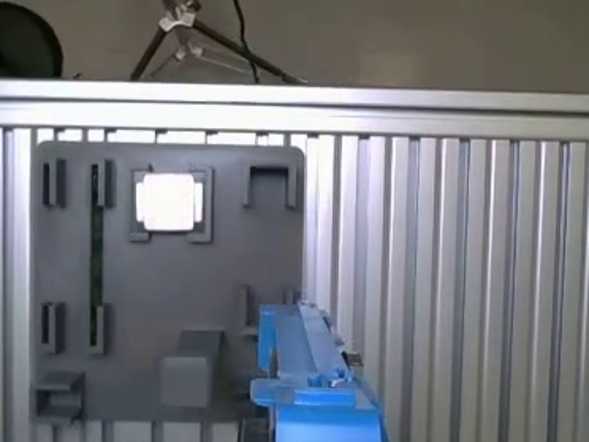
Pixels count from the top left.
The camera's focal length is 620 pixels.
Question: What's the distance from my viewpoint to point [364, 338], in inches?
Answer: 19.4 in

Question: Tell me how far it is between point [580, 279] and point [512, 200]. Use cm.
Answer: 8.4 cm

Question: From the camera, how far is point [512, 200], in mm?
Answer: 505 mm

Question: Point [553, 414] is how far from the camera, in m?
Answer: 0.506 m

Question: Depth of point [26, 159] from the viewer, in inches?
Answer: 18.6 in

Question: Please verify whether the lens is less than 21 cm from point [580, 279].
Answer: No

